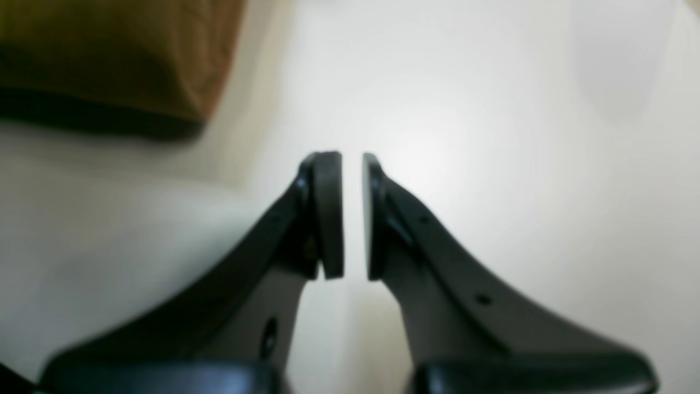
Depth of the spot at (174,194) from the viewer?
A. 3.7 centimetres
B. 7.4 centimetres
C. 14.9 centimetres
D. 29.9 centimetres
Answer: C. 14.9 centimetres
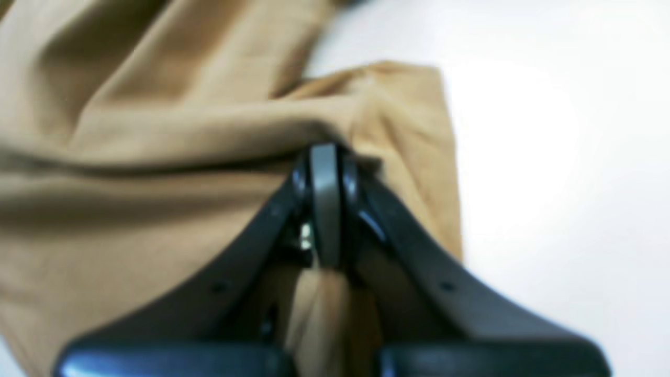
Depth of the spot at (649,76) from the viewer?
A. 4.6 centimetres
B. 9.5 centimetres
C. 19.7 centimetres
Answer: B. 9.5 centimetres
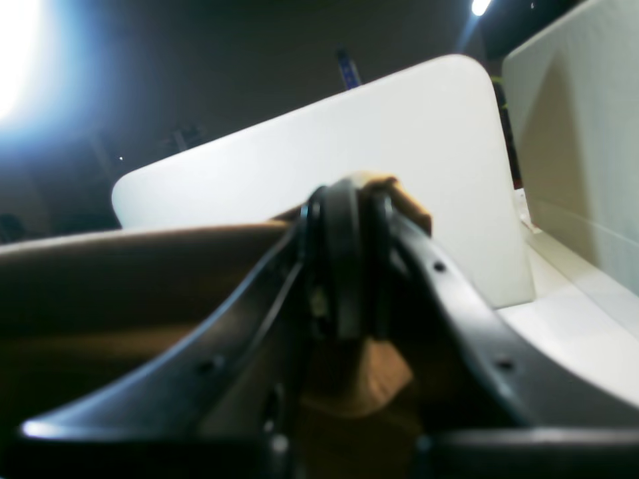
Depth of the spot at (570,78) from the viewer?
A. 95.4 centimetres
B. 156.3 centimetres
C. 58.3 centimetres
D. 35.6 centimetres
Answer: C. 58.3 centimetres
